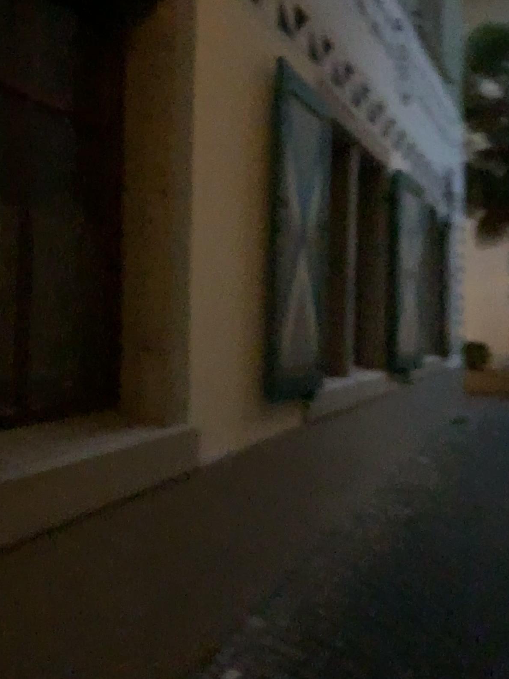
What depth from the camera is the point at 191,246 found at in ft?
8.22

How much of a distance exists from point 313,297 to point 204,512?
1384 mm

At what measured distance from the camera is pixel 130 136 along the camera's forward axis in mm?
2405

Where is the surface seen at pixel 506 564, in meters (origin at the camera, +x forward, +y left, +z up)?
(3.68, -1.30, -1.16)

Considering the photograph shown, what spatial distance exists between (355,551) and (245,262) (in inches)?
69.7

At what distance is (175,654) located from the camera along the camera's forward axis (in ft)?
7.95

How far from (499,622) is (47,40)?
9.91 feet

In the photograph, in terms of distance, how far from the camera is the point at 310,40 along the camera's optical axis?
3526 mm

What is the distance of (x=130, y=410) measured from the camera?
2415 millimetres

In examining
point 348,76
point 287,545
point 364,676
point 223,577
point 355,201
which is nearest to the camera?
point 364,676

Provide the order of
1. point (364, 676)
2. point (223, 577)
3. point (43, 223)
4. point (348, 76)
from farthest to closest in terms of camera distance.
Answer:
point (348, 76) → point (223, 577) → point (364, 676) → point (43, 223)

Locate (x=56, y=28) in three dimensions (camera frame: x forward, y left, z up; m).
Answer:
(2.65, 0.77, 1.22)

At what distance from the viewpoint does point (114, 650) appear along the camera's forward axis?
209 centimetres

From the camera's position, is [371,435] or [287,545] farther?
[371,435]

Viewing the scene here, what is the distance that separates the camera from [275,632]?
2.81 meters

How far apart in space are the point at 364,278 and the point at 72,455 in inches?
128

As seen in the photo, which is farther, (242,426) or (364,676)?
(242,426)

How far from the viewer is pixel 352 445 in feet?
14.4

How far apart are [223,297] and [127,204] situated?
57 centimetres

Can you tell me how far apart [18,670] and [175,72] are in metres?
1.90

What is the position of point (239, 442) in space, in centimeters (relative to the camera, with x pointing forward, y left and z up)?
(294, 6, -43)

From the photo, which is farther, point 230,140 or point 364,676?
point 230,140

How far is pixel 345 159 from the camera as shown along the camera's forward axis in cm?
433
